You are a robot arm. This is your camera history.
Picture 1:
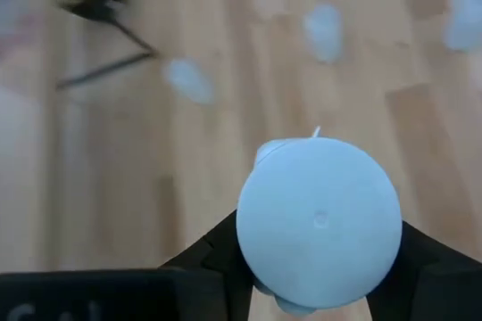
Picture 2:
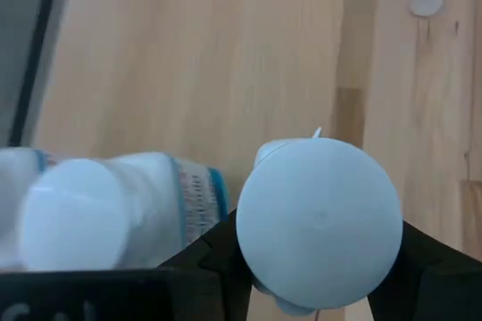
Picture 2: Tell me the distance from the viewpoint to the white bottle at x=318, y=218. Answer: about 6.8 cm
